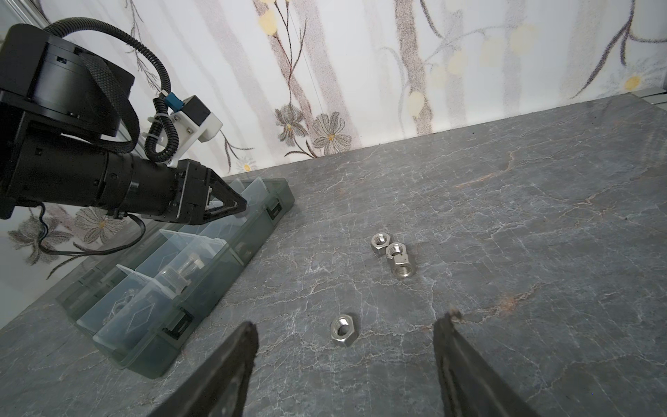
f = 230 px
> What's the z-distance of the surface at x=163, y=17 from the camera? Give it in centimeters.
51 centimeters.
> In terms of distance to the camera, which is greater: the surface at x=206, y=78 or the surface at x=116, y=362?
The surface at x=206, y=78 is further away.
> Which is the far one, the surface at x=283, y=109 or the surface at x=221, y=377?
The surface at x=283, y=109.
